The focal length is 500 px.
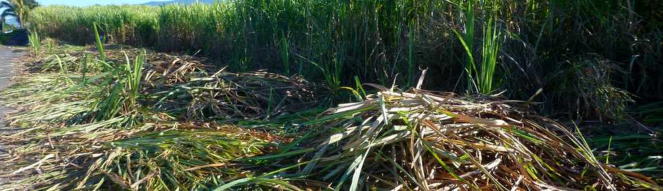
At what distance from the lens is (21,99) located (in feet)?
14.6

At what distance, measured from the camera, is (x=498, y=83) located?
3.15m

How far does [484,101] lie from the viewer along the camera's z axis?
103 inches

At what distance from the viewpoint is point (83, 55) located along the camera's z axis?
6.90 metres

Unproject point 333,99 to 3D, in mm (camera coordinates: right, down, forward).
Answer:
(18, 28, 3803)

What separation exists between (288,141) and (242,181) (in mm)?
681

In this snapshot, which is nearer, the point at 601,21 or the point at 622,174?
the point at 622,174

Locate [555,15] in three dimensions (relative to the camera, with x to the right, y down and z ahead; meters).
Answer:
(1.51, -0.54, 3.39)

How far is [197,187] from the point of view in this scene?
219 centimetres

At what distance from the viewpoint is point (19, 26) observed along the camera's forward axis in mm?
39906

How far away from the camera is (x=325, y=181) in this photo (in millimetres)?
2145

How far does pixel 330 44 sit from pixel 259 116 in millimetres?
1014

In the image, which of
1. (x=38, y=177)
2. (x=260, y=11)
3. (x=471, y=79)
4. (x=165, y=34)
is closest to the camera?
(x=38, y=177)

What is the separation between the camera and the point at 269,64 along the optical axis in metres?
5.26

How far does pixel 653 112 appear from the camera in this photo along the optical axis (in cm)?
293

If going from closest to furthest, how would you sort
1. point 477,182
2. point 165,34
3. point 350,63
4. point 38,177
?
point 477,182
point 38,177
point 350,63
point 165,34

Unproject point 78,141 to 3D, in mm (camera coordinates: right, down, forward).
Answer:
(-1519, 275, 3012)

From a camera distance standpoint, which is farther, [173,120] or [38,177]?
[173,120]

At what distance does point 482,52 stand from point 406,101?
104cm

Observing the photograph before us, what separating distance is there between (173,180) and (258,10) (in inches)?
136

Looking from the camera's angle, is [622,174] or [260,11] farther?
[260,11]

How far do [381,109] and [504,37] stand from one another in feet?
5.33

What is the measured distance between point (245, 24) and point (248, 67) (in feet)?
1.76
